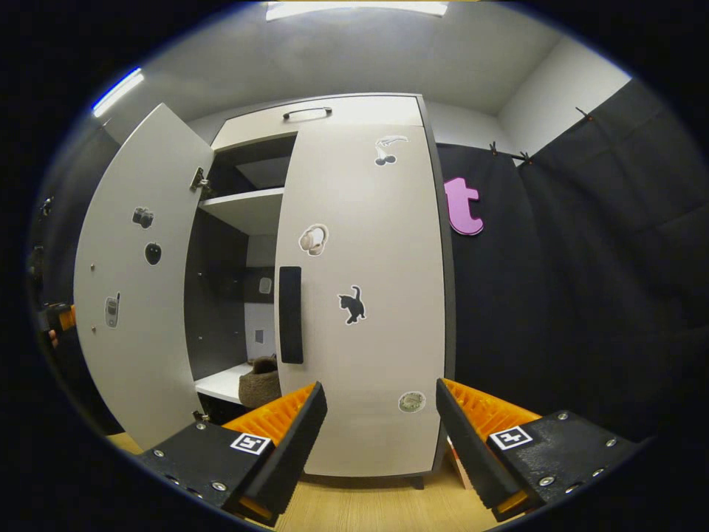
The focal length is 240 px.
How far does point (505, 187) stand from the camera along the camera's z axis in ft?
2.704

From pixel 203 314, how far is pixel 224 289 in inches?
4.44

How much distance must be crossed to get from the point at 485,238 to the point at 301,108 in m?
0.787

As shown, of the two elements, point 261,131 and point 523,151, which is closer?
point 261,131

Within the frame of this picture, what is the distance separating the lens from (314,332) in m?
0.313

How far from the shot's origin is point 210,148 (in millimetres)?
409

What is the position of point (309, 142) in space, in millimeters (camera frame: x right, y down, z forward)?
(-92, -266, 390)

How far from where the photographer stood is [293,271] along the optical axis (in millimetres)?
299

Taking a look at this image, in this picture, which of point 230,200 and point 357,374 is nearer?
point 357,374

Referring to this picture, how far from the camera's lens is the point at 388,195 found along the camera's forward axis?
348 mm

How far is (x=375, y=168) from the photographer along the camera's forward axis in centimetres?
36.1

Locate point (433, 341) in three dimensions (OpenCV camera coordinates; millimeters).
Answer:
(110, 121, 301)

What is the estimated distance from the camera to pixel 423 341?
302mm

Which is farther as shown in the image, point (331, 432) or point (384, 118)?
point (384, 118)

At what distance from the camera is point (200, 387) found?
35.0 centimetres

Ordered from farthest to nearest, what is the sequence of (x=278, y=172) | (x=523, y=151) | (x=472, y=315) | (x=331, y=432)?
1. (x=523, y=151)
2. (x=472, y=315)
3. (x=278, y=172)
4. (x=331, y=432)

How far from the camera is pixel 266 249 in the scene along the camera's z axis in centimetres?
67.9

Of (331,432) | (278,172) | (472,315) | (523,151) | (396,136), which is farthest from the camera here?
(523,151)

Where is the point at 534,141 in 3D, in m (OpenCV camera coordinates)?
(1.190, -0.991, 1.033)

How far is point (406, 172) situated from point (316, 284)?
0.248 m

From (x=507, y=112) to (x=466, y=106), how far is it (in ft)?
1.201

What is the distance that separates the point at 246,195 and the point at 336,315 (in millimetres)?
327

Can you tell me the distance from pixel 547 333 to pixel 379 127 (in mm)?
944
